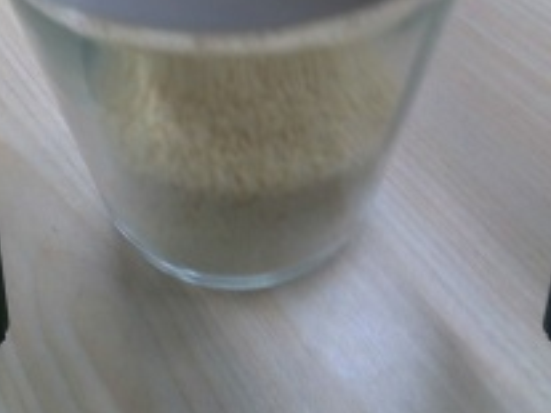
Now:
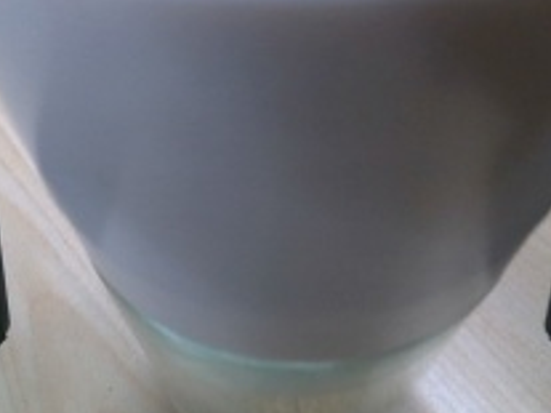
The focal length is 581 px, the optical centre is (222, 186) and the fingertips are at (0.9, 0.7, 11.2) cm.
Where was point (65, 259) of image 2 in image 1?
[11, 107]
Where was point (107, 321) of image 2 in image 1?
[54, 164]
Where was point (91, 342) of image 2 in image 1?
[37, 185]
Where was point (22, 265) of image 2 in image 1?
out of view
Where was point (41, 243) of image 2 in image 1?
out of view
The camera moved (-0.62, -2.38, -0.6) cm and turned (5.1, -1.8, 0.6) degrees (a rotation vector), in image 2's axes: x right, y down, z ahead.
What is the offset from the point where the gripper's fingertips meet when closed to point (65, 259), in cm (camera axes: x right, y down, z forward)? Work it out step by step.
Match in image 1: (11, 107)
Lens distortion: small
With the camera's turn undone = (11, 107) rotated by (-5.1, 1.8, -0.6) degrees = (32, 162)
Shift in y = 162 − 259 = -97 px
Pixels from centre = 162 − 186 = -24 px
Depth = (focal length × move down − pixels from centre × move ahead) ÷ shift = (581 × (-2.38) − (-24) × (-0.6)) ÷ (-97) = (-1382.78 − 14.4) ÷ (-97) = -1397.18 ÷ (-97) = 14.4 cm
Right of the camera = (x − centre x) × depth ÷ focal length = (65 − 222) × 14.4 ÷ 581 = -3.9 cm
Down from the camera = (y − centre y) × depth ÷ focal length = (259 − 186) × 14.4 ÷ 581 = 1.8 cm
Offset = (right, down, depth) − fingertips = (-3.9, 1.8, 14.4) − (0.9, 0.7, 11.2) = (-4.8, 1.1, 3.2) cm
Between the fingers? no
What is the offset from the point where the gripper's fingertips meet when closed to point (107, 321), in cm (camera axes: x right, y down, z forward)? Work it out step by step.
Match in image 1: (54, 164)
Lens distortion: small
With the camera's turn undone = (54, 164) rotated by (-5.1, 1.8, -0.6) degrees = (74, 217)
Shift in y = 217 − 321 = -104 px
Pixels from centre = 217 − 186 = 31 px
Depth = (focal length × move down − pixels from centre × move ahead) ÷ shift = (581 × (-2.38) − 31 × (-0.6)) ÷ (-104) = (-1382.78 − (-18.6)) ÷ (-104) = -1364.18 ÷ (-104) = 13.1 cm
Right of the camera = (x − centre x) × depth ÷ focal length = (107 − 222) × 13.1 ÷ 581 = -2.6 cm
Down from the camera = (y − centre y) × depth ÷ focal length = (321 − 186) × 13.1 ÷ 581 = 3.0 cm
Offset = (right, down, depth) − fingertips = (-2.6, 3.0, 13.1) − (0.9, 0.7, 11.2) = (-3.5, 2.3, 1.9) cm
Between the fingers? no
